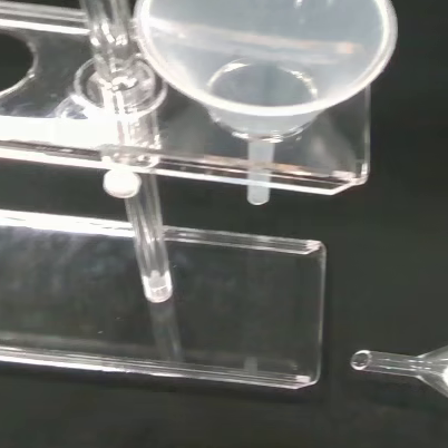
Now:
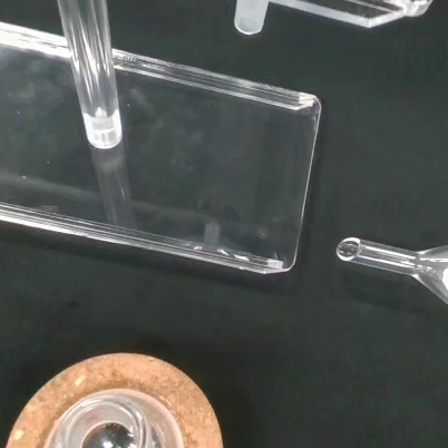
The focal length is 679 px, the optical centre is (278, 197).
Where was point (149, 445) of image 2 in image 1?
out of view
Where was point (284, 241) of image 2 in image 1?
[308, 359]
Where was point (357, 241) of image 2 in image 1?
[367, 352]
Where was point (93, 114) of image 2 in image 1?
[149, 276]
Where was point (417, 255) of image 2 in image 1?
[417, 359]
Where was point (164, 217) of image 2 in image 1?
[210, 351]
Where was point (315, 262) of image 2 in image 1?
[336, 373]
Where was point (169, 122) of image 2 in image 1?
[207, 275]
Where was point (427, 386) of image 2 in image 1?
out of view
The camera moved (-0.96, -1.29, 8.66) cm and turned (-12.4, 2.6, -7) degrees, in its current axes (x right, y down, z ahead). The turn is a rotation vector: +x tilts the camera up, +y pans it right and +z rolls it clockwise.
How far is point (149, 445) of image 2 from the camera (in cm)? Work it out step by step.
Same point in image 1: out of view, so can't triangulate
Depth ~ 20.4 cm
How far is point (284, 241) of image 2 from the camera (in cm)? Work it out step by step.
Same point in image 1: (308, 359)
Lens distortion: small
Corrected for the turn = (308, 359) rotated by (12.4, -2.6, 7) degrees = (266, 210)
Parallax in y = 210 - 241 = -31 px
Pixels from centre = 210 - 197 = 13 px
Depth = (focal length * move down - pixels from centre * move ahead) / parallax = (679 * (-1.29) - 13 * 8.66) / (-31) = (-875.91 - 112.58) / (-31) = -988.49 / (-31) = 31.9 cm
